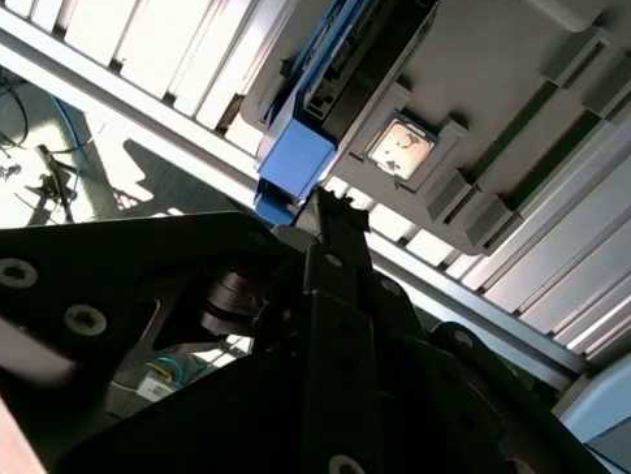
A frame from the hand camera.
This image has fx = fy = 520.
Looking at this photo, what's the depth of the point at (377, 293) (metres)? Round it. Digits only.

0.12

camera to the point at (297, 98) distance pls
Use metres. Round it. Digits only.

0.21

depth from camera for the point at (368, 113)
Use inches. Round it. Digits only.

8

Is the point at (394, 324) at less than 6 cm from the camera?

no

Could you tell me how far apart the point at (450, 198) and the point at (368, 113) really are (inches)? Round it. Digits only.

7

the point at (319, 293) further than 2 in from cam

yes

